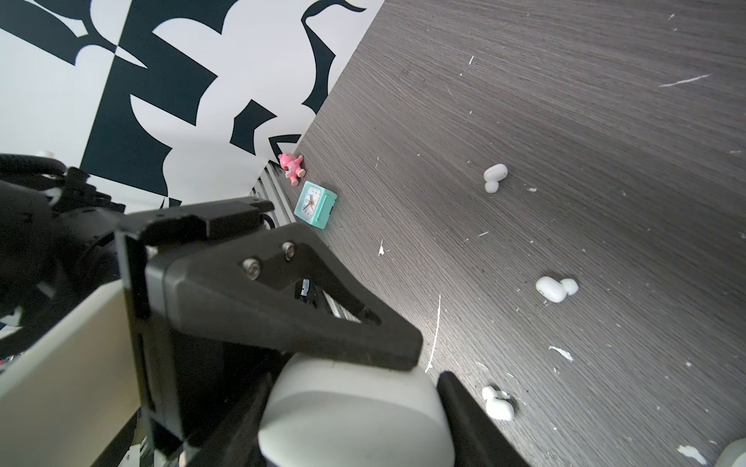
* **the teal clock depth along approach from the fingertips:** 342 millimeters.
* **the teal clock lateral offset from jaws:** 59 millimeters to the left.
